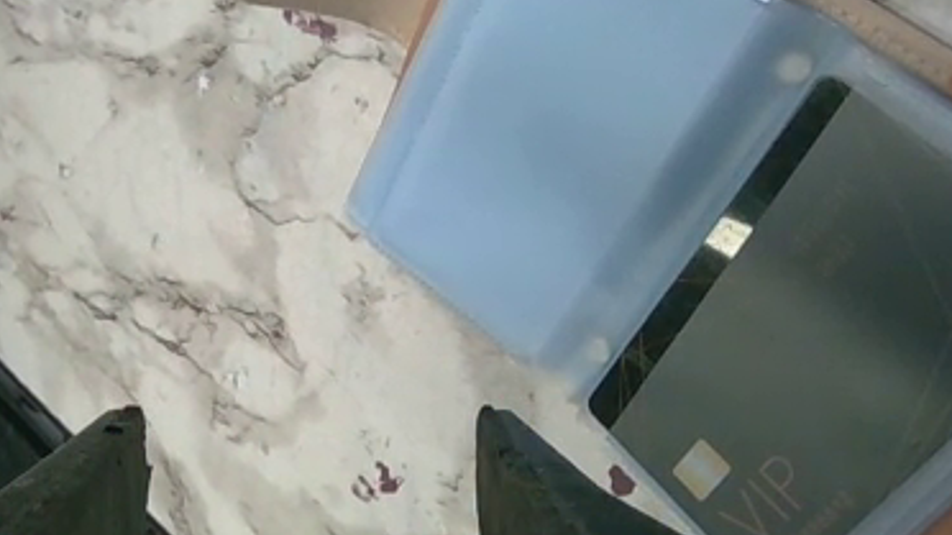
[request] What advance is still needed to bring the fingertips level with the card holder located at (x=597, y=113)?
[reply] about 7.7 cm
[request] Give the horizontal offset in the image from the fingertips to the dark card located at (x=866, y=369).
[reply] 9.5 cm to the right
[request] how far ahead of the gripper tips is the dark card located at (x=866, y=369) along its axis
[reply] about 1.9 cm
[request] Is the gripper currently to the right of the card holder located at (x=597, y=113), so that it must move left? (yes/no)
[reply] no
